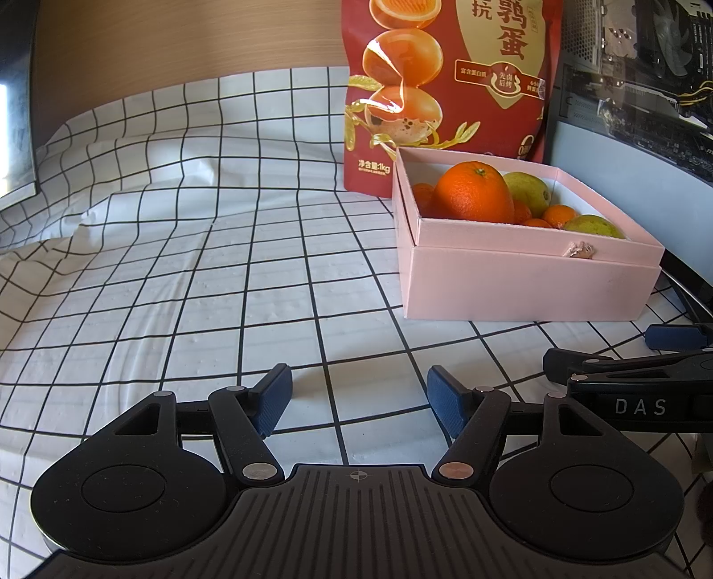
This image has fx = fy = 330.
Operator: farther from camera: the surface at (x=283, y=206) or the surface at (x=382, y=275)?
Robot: The surface at (x=283, y=206)
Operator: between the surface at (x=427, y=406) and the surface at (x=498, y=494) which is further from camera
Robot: The surface at (x=427, y=406)
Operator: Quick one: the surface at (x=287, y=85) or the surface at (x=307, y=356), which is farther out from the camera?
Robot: The surface at (x=287, y=85)
